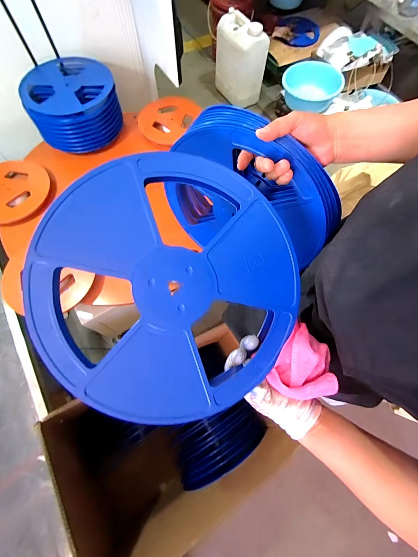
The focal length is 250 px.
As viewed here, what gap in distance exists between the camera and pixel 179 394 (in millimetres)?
314

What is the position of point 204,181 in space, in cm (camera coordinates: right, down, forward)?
(-0.6, -12.3, 32.1)

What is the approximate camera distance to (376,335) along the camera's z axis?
0.21m

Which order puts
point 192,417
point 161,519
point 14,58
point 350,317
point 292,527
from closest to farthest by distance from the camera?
1. point 350,317
2. point 192,417
3. point 161,519
4. point 14,58
5. point 292,527

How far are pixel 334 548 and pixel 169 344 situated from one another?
1.32m

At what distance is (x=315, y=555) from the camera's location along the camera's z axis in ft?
3.18

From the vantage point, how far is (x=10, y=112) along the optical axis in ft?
3.34

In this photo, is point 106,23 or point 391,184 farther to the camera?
point 106,23

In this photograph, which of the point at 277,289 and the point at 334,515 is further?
the point at 334,515

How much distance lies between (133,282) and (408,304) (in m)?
0.27

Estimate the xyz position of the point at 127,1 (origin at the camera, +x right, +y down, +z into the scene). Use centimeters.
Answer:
(-28.7, -97.5, 88.6)

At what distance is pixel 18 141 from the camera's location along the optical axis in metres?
1.10

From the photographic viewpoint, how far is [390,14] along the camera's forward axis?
1430 mm

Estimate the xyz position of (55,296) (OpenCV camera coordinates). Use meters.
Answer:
(-0.180, 0.021, 0.296)

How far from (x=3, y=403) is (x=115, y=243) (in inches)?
29.11

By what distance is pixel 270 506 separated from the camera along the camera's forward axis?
3.481ft

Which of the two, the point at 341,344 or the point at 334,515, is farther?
the point at 334,515

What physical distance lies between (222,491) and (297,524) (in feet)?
2.31

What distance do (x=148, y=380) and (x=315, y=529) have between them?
4.133 feet

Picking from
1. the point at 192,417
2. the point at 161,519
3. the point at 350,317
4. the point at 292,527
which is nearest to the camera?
the point at 350,317

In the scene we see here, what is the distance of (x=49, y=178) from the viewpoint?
932mm

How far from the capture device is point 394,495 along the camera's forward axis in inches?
10.57

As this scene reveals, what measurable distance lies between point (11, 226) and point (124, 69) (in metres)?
0.81
